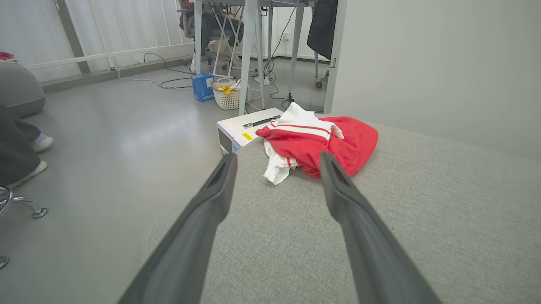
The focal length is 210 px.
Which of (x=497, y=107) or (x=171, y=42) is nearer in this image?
(x=497, y=107)

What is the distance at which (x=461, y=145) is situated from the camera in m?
0.369

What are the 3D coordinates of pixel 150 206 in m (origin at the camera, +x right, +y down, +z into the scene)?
(-0.417, 0.216, 0.718)

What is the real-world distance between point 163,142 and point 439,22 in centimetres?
115.4

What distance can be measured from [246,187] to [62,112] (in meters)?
1.728

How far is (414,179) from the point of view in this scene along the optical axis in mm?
285

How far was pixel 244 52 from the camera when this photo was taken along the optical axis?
0.993 metres

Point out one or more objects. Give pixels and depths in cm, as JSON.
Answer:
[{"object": "smooth grey floor", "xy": [127, 126], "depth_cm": 118.5}]

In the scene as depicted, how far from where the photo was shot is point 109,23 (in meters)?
1.847

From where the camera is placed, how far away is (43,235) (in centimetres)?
60.4

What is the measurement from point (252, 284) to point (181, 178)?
0.736m

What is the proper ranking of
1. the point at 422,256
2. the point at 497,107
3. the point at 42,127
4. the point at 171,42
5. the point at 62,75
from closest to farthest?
the point at 422,256 → the point at 497,107 → the point at 42,127 → the point at 62,75 → the point at 171,42

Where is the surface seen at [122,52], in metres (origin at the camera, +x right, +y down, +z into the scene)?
(-1.453, -0.921, 2.000)

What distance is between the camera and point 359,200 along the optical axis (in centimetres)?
7.6

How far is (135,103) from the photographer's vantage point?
1.481 metres

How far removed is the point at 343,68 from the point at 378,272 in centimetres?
70.2

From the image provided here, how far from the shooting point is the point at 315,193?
0.274 m

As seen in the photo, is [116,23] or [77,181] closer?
[77,181]
